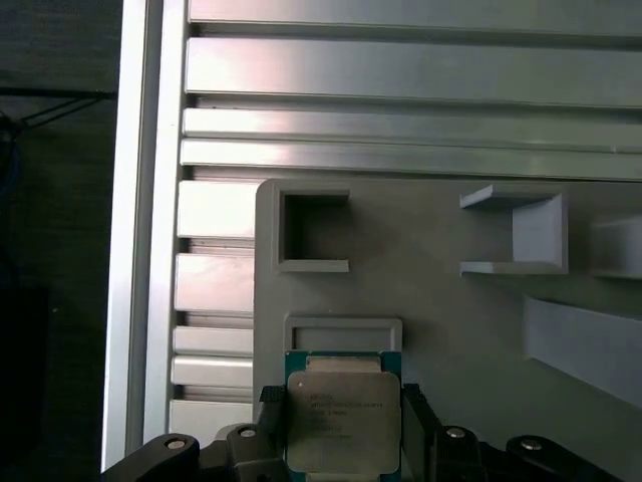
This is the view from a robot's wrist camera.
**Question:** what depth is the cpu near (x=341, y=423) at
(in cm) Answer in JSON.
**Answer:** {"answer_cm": 14.7}

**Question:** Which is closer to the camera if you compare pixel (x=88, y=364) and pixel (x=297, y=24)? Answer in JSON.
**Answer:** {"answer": "pixel (x=297, y=24)"}

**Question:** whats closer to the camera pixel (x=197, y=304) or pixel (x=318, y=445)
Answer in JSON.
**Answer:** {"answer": "pixel (x=318, y=445)"}

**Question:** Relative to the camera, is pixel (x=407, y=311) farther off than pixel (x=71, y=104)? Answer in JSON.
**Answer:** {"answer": false}

